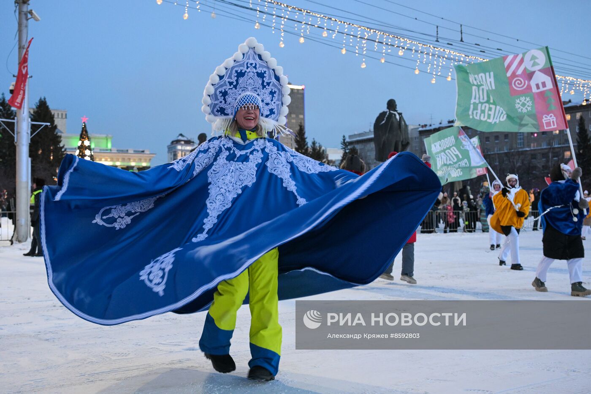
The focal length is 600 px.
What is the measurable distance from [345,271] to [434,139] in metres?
14.2

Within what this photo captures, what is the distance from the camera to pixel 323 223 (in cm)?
351

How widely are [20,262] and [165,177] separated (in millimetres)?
9303

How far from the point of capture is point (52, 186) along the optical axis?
157 inches

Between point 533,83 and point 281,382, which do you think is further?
point 533,83

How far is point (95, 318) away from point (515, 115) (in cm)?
1081

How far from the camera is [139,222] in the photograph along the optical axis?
3.92m

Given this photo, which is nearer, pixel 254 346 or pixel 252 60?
pixel 254 346

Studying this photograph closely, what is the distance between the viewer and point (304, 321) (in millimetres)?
5602

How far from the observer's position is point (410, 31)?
17594mm

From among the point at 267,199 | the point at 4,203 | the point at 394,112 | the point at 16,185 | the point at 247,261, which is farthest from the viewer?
the point at 4,203

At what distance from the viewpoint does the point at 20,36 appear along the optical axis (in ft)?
57.7

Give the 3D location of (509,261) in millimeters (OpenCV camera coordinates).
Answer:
(4212, 1262, 11852)

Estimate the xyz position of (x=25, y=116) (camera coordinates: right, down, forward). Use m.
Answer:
(-7.78, -2.33, 17.41)

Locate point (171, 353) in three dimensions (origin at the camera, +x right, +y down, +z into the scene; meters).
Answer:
(-0.91, 1.14, 4.39)

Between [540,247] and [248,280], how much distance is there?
1364 centimetres

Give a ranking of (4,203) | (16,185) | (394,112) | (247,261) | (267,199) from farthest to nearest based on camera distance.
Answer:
1. (4,203)
2. (16,185)
3. (394,112)
4. (267,199)
5. (247,261)

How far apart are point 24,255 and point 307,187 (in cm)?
1119

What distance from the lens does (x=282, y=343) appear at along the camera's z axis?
15.4 ft

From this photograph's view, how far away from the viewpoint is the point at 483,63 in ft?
42.8

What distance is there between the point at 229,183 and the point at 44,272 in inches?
288

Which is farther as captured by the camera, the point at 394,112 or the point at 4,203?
the point at 4,203

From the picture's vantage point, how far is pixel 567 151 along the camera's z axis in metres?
71.0
